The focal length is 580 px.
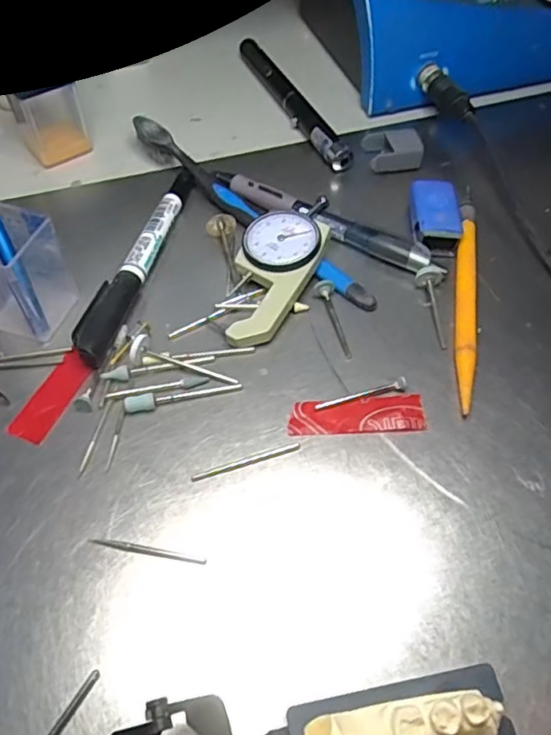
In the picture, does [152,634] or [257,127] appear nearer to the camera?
[152,634]

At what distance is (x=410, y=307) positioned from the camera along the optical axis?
0.894ft

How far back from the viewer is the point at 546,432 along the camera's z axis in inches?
9.11

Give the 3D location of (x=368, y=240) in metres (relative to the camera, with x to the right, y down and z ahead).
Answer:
(0.047, -0.063, 0.289)

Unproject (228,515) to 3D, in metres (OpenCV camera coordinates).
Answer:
(-0.017, 0.055, 0.213)

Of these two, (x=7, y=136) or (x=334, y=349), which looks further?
(x=7, y=136)

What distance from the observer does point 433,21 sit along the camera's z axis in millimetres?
344

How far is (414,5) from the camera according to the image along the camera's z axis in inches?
13.35

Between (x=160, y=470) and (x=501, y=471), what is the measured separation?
132 millimetres

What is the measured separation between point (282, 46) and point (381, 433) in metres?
0.327

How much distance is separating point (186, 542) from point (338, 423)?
0.245ft

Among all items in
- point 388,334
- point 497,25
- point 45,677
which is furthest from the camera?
point 497,25

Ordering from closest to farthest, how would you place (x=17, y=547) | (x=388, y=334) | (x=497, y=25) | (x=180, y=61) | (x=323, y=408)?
(x=17, y=547) → (x=323, y=408) → (x=388, y=334) → (x=497, y=25) → (x=180, y=61)

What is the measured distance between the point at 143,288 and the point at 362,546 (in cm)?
16.1

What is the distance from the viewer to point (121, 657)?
7.31 inches

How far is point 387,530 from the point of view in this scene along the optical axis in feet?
0.686

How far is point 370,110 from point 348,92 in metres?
0.042

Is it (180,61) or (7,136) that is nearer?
(7,136)

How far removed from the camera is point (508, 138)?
13.72 inches

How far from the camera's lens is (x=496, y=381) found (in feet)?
0.809

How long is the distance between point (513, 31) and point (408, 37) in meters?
0.071

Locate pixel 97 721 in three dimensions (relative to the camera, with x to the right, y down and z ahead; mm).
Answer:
(-55, 108, 176)

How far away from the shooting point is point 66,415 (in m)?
0.239
